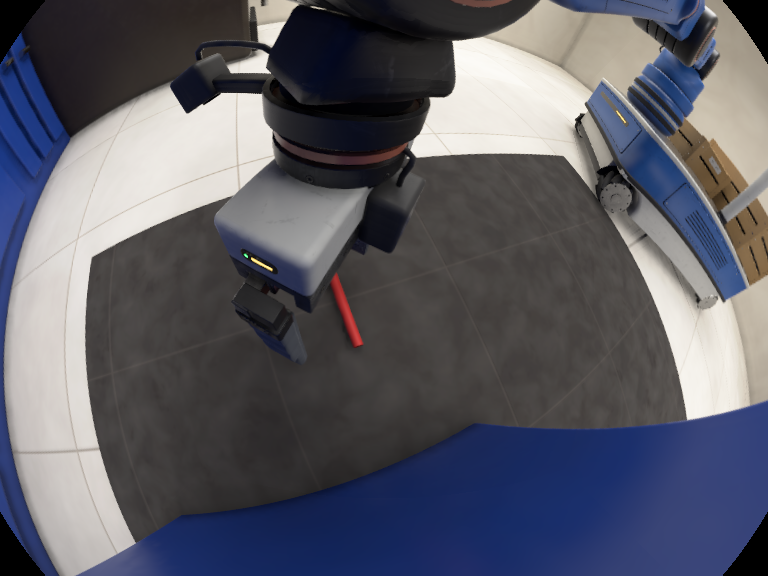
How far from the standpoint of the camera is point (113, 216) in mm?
310

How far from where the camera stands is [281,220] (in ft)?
0.30

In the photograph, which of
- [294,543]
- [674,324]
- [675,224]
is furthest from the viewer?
[674,324]

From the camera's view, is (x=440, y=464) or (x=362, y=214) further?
(x=440, y=464)

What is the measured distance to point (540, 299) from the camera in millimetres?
367

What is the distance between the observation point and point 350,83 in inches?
2.41

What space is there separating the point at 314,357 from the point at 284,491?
16.1 centimetres

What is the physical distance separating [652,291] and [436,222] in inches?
26.04

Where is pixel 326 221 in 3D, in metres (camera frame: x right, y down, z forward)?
(-0.021, -0.025, 0.095)

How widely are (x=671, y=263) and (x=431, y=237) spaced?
98.9cm

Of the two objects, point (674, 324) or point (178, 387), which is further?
point (674, 324)

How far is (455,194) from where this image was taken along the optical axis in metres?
0.42

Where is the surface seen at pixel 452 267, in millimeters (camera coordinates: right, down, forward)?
(95, -28, 361)

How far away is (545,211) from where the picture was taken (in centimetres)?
45.6

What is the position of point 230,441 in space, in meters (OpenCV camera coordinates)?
(-0.170, 0.170, 0.229)

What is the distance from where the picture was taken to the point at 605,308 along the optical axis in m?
0.39

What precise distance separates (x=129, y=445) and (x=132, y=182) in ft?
1.59

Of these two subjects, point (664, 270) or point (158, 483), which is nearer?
point (158, 483)

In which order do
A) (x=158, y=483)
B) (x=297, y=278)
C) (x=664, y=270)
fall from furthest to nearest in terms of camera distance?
(x=664, y=270)
(x=158, y=483)
(x=297, y=278)

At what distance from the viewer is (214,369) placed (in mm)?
257

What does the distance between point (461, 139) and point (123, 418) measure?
0.78 m

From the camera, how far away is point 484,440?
0.21 meters

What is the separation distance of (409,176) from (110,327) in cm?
43.8
